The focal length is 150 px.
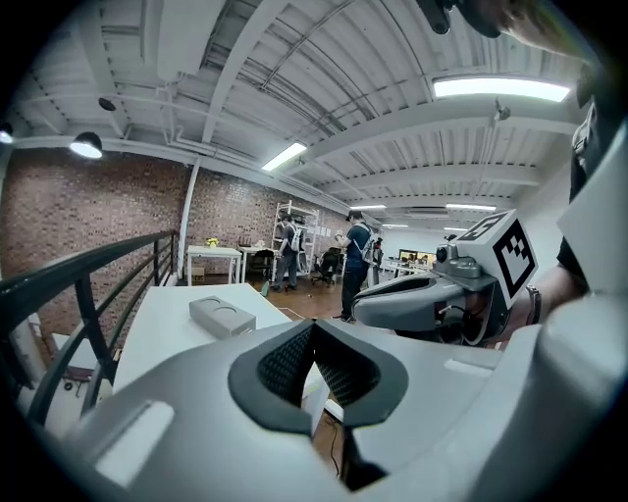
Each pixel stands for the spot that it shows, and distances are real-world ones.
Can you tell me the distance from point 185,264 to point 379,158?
14.571ft

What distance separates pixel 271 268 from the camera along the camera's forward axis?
352.3 centimetres

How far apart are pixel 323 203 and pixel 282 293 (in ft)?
10.712

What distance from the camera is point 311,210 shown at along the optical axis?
4593mm

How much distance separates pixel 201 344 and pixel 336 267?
10.848 feet

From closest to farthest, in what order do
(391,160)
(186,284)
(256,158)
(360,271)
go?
1. (360,271)
2. (186,284)
3. (391,160)
4. (256,158)

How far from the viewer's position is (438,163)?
7.087 feet

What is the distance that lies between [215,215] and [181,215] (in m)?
0.697

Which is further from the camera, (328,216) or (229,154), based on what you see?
(328,216)

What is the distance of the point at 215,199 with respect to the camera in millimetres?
2706

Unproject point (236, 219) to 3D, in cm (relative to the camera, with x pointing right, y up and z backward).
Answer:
(-173.8, 63.2, -310.5)

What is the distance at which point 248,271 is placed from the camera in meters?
3.306

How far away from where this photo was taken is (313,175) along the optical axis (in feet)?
13.041

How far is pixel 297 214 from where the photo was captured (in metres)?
4.012

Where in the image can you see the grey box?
[223,317]

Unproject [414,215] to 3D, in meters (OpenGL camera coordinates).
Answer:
(3.514, 1.114, -4.544)

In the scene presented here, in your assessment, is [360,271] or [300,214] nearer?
[360,271]

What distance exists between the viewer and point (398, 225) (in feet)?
17.092
